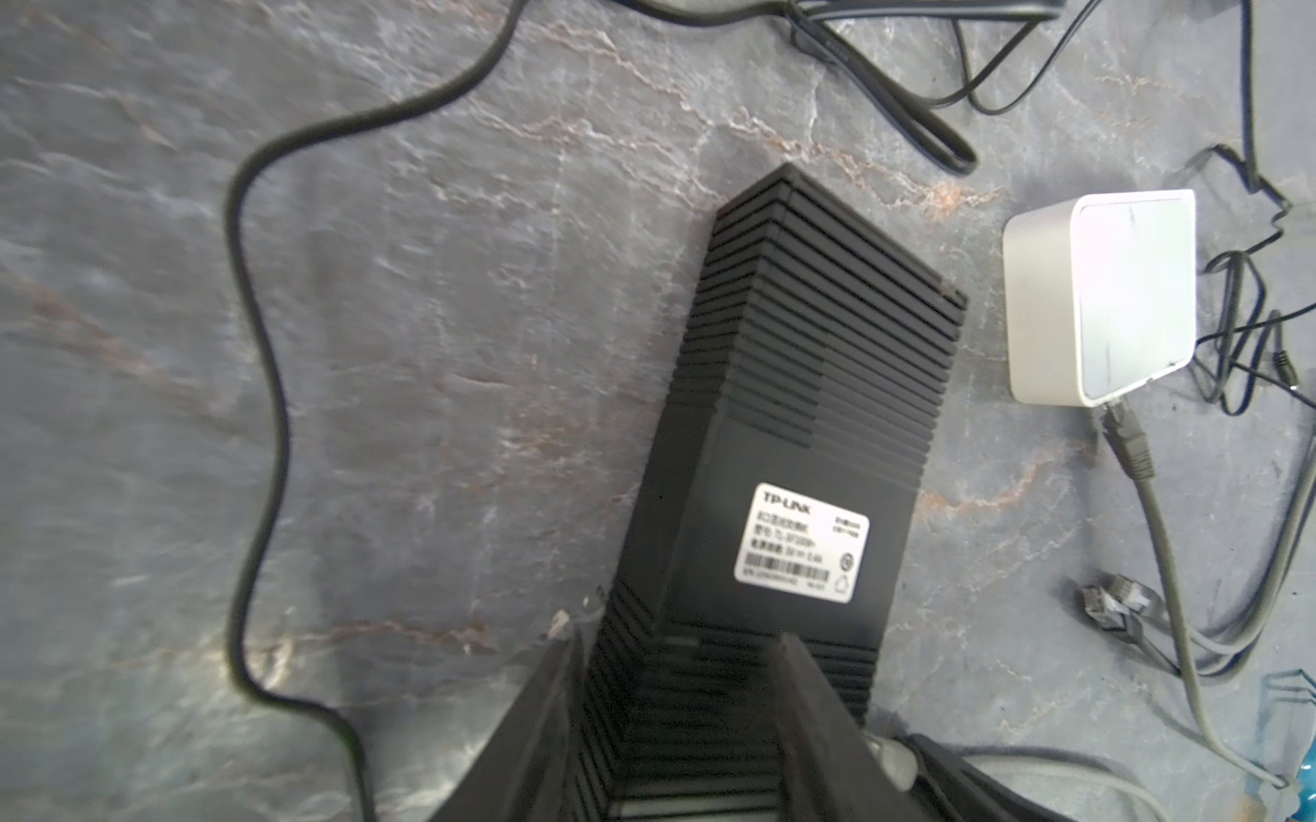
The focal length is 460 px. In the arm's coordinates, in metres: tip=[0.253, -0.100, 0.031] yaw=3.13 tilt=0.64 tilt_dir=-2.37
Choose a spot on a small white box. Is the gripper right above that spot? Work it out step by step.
Small white box: at (1099, 255)
Spot straight below the gripper: (662, 672)
Gap right in the picture ≈ 0.169 m
Gap up in the picture ≈ 0.098 m
Picture right, in the arm's axes = (cos(yaw), sin(yaw)) = (cos(3.13), sin(3.13)) = (-1.000, 0.012)
Picture up, in the arm's axes = (-sin(yaw), cos(yaw)) = (-0.012, -1.000)
Move = gap right · picture right + gap up · picture up = 0.169 · (-1.000, 0.012) + 0.098 · (-0.012, -1.000) = (-0.170, -0.096) m
Goal = tip + move = (0.253, -0.100) + (-0.170, -0.096) = (0.083, -0.196) m
Length of the move = √((-0.170)² + (-0.096)²) = 0.195 m
Lined up (within 0.02 m)? 0.195 ≥ 0.02, so no
